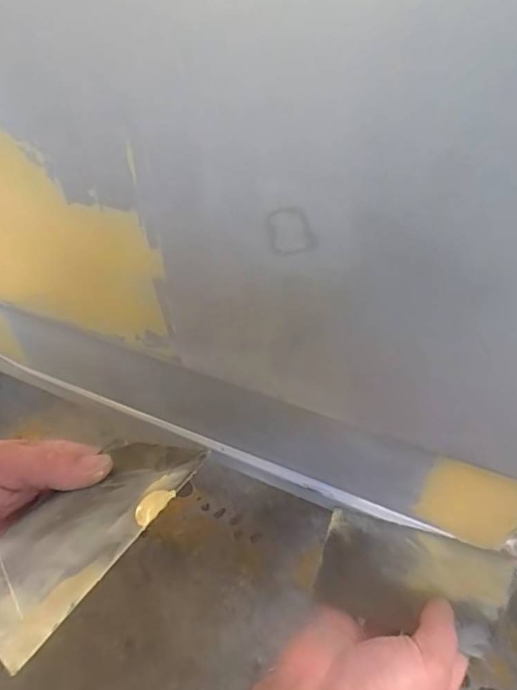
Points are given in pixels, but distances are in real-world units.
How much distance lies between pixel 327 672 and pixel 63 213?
1.019ft

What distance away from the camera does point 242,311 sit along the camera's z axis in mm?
285

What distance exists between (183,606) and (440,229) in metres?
0.576

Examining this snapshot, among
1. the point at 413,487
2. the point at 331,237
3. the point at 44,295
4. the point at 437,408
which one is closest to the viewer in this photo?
the point at 331,237

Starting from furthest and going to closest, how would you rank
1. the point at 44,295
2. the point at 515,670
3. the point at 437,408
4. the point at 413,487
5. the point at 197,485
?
the point at 197,485 > the point at 515,670 > the point at 44,295 > the point at 413,487 > the point at 437,408

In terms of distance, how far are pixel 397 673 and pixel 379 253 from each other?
208 mm

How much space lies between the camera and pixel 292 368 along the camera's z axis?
295 mm

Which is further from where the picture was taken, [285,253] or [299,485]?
[299,485]

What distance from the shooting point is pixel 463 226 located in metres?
0.196

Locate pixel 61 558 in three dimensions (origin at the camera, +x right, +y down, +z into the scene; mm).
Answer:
(-87, 95, 205)

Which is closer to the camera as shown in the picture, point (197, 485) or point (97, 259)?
point (97, 259)

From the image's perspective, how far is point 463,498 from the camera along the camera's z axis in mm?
300

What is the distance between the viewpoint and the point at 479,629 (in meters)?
0.289

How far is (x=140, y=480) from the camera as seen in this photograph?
0.253 meters

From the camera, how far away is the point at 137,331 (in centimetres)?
35.2

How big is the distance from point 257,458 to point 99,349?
0.557 feet

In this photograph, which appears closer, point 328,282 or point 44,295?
point 328,282

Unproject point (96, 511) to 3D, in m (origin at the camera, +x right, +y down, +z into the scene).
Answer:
(-0.081, 0.084, 0.234)

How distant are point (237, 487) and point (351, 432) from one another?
487mm

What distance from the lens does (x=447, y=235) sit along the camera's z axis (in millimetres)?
200

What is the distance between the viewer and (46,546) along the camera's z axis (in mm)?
214

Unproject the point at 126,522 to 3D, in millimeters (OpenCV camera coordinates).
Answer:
(-63, 84, 220)
